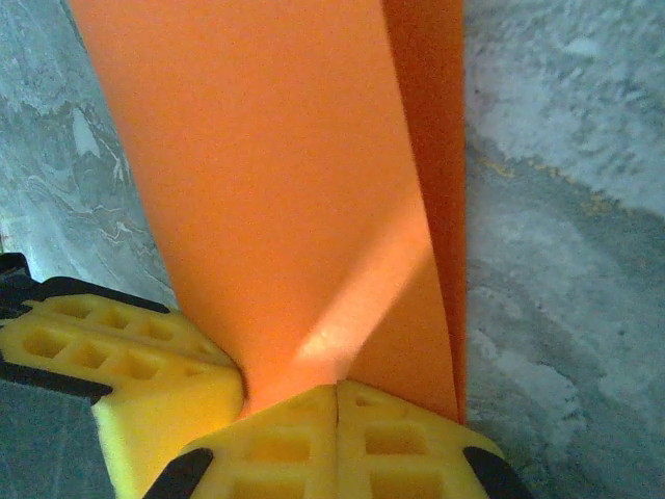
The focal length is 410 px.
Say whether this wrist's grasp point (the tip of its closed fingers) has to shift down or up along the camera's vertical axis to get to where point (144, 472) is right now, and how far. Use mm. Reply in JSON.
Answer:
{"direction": "down", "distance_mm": 21}

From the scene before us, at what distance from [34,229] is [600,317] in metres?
0.281

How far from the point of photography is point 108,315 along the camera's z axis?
0.123m

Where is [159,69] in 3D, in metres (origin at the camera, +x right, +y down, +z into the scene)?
(-0.042, -0.044, 0.098)

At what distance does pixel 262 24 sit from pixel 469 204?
4.8 centimetres

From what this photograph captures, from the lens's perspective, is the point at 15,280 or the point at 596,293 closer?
the point at 596,293

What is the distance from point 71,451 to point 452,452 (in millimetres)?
88

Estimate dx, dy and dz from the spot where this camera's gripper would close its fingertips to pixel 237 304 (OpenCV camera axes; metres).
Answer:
(-0.027, -0.021, 0.015)

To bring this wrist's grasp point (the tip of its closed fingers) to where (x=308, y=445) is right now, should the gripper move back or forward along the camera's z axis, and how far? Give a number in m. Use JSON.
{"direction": "back", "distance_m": 0.024}

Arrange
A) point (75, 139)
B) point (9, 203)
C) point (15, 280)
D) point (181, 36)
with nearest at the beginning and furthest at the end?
point (181, 36)
point (15, 280)
point (75, 139)
point (9, 203)

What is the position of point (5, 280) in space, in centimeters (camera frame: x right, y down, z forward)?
(-10.0, 0.9, 12.2)

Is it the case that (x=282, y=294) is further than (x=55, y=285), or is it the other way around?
(x=55, y=285)

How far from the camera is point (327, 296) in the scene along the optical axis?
8.5cm

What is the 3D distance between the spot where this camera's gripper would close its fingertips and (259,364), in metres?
0.028

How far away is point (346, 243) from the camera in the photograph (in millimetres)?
77

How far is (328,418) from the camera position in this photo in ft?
0.241

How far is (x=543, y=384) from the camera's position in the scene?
62 mm

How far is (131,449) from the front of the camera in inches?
3.82

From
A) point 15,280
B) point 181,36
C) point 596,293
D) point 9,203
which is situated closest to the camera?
point 596,293

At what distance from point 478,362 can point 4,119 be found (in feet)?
0.851

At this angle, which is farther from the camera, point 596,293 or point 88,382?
point 88,382

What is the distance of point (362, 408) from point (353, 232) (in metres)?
0.034

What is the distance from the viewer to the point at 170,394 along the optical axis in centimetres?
10.3

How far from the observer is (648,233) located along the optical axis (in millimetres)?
48

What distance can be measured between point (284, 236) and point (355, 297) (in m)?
0.021

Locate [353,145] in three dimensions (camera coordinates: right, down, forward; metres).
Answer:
(0.003, -0.018, 0.068)

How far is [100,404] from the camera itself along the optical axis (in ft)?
0.300
